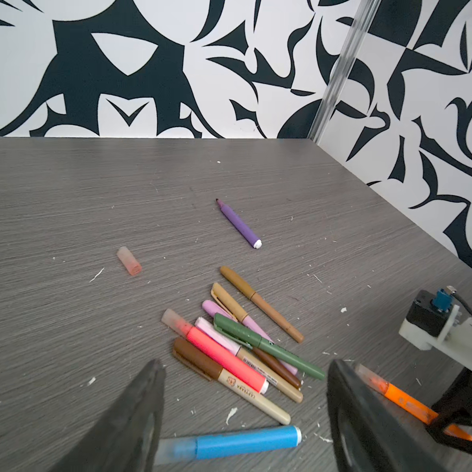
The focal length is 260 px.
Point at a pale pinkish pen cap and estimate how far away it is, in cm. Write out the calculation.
Position in the image: (124, 254)
Opposite edges: (120, 248), (137, 273)
Size in the image = √((137 - 120)² + (273 - 248)²) = 30 px
True size ≈ 4.0 cm
Distance = focal length · true size / size in the image = 260 · 4.0 / 30 = 34.7 cm
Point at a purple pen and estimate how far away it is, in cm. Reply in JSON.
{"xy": [240, 225], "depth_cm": 44.3}
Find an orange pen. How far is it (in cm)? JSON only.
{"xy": [384, 387], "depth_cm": 30.5}
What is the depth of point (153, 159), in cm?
54.3
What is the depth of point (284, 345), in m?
0.323
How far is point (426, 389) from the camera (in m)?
0.329
